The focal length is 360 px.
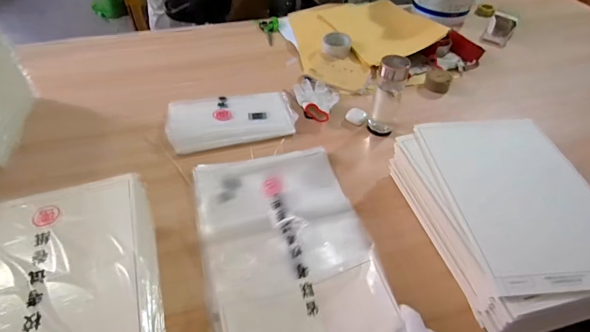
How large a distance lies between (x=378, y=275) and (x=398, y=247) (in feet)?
0.514

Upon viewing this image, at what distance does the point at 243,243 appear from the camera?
62.5 centimetres

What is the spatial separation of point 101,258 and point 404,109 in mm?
814

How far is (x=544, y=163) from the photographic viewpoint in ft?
2.204

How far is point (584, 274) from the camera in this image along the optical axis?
528mm

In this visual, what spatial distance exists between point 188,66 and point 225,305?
871 mm

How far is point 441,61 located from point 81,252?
1.058m

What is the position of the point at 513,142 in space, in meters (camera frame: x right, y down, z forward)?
(0.423, -0.046, 0.705)

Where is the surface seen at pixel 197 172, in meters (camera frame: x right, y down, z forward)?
(-0.211, 0.013, 0.787)

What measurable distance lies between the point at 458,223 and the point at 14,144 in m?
0.928

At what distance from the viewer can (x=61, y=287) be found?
465 mm

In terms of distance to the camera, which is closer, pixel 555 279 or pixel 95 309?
pixel 95 309

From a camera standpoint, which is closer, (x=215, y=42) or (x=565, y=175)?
(x=565, y=175)

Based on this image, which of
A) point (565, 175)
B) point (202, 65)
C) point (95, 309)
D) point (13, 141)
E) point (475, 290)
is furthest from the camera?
point (202, 65)

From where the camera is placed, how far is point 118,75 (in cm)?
111.1

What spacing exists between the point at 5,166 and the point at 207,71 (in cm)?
61.9

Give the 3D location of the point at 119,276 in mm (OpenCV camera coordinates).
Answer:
(-230, 145, 477)

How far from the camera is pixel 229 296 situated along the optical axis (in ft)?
1.829

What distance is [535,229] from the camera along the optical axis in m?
0.643

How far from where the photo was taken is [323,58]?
1.101 metres

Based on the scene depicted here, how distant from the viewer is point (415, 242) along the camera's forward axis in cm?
69.6

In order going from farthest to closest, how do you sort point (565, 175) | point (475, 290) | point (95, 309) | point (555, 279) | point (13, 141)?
point (13, 141) → point (565, 175) → point (475, 290) → point (555, 279) → point (95, 309)

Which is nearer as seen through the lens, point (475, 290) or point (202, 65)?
point (475, 290)
